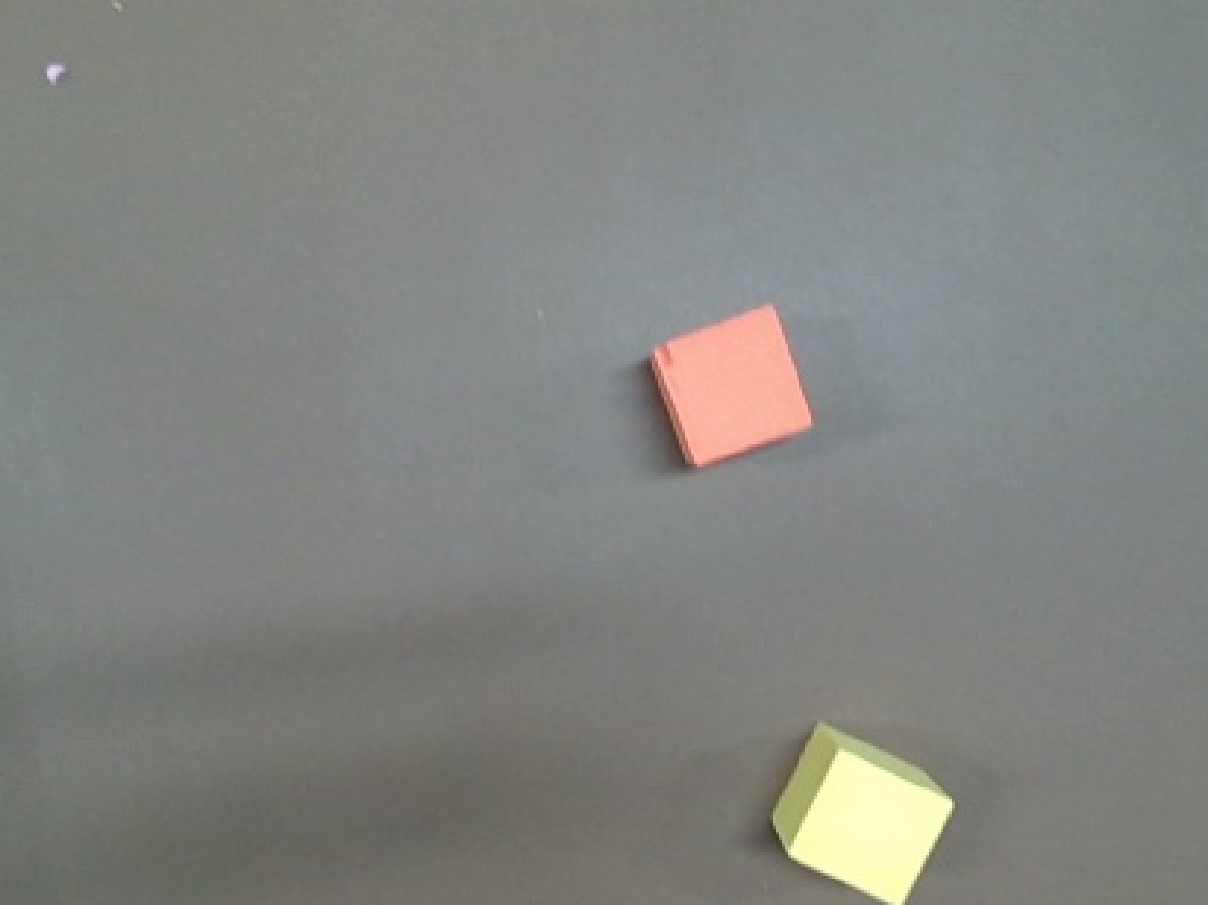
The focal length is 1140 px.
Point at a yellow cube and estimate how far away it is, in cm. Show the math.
Position in the image: (856, 812)
Edge pixels: (791, 782), (930, 851)
Size in pixels = √((930 - 791)² + (851 - 782)²) = 155 px
True size ≈ 7.6 cm
Distance from the camera = focal length · true size / size in pixels = 1140 · 7.6 / 155 = 55.9 cm
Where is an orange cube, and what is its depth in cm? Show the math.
Position in the image: (727, 377)
Edge pixels: (667, 410), (794, 365)
Size in pixels = √((794 - 667)² + (410 - 365)²) = 135 px
True size ≈ 6.2 cm
Distance from the camera = focal length · true size / size in pixels = 1140 · 6.2 / 135 = 52.4 cm
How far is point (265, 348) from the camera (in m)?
0.586
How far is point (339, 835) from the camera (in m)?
0.613
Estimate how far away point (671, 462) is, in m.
0.594
